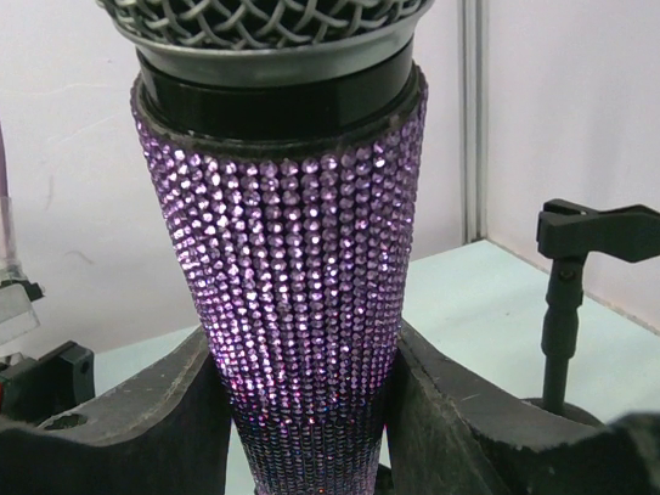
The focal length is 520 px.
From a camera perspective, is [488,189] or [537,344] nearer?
[537,344]

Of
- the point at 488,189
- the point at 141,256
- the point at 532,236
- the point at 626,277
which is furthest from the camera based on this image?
the point at 488,189

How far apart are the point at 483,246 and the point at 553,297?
1.490 feet

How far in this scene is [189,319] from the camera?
77.4cm

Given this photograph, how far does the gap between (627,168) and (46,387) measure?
24.03 inches

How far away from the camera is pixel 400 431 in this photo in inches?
4.43

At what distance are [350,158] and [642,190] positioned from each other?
0.63m

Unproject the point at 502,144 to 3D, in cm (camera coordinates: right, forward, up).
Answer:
(25.5, 79.0, 15.3)

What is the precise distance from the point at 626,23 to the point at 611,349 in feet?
1.13

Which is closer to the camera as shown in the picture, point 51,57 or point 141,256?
point 51,57

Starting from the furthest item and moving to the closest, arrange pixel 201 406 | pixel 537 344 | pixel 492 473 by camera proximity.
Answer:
pixel 537 344
pixel 201 406
pixel 492 473

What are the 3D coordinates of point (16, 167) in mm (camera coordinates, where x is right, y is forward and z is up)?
(-382, 621, 98)

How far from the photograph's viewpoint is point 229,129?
0.209 feet

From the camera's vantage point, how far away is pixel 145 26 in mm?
57

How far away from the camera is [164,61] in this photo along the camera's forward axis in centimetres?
6.1

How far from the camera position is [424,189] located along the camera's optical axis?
846 millimetres

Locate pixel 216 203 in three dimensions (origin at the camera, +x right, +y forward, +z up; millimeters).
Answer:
(-15, 69, 6)

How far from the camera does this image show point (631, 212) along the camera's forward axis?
350mm

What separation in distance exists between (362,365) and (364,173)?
42mm

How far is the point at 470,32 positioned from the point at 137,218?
536 millimetres

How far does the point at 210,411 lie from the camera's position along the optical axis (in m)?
0.10

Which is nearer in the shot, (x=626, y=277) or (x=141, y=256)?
(x=626, y=277)

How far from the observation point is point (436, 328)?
64.6 centimetres
